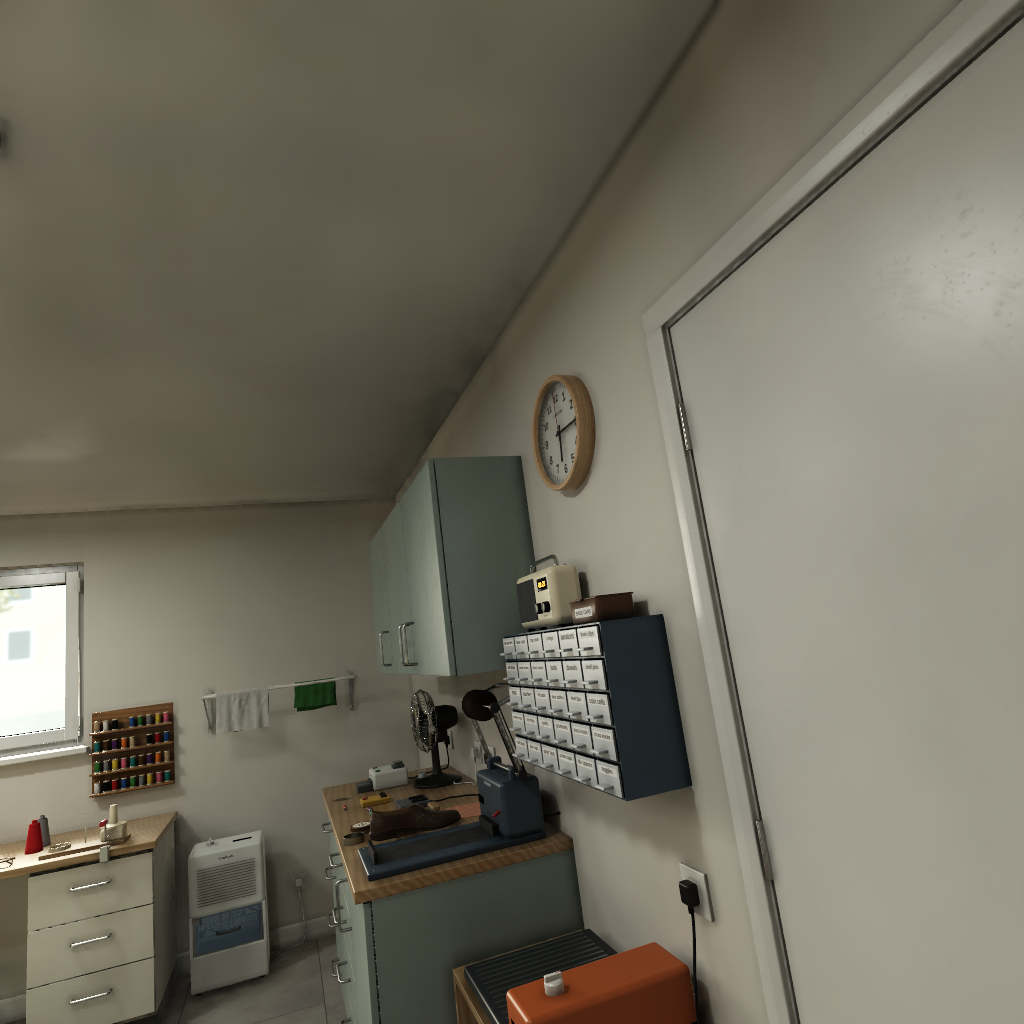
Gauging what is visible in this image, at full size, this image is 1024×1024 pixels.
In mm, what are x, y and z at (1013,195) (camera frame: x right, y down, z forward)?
(521, -329, 667)

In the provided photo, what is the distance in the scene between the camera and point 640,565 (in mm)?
1389

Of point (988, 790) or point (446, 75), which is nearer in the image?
point (988, 790)

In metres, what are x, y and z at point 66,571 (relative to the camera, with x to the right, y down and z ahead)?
(-2.464, 0.329, 3.555)

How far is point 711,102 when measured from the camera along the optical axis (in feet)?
3.595

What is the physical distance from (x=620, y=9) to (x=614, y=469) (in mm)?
842

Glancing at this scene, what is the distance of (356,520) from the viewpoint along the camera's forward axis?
4.055 meters

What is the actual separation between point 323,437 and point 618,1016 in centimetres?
236.8

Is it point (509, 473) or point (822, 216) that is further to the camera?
point (509, 473)

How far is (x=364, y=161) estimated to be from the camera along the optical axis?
4.309 feet

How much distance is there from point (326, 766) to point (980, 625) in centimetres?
361.6

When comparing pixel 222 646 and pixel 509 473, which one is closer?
pixel 509 473

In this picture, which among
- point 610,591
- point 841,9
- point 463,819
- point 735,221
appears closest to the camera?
point 841,9

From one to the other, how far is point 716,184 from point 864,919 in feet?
3.771

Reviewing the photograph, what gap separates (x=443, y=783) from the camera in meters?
2.667

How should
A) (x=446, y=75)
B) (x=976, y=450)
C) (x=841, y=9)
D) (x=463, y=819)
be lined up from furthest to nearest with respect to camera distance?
(x=463, y=819)
(x=446, y=75)
(x=841, y=9)
(x=976, y=450)

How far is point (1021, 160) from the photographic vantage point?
2.161 feet

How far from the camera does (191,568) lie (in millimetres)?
3686

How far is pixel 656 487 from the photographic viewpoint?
131.5cm

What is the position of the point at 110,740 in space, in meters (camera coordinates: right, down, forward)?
(-2.105, 1.198, 3.370)

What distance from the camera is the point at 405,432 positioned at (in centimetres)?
296.2

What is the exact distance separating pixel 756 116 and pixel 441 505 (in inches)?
48.34

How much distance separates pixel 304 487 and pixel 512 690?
2.327 m
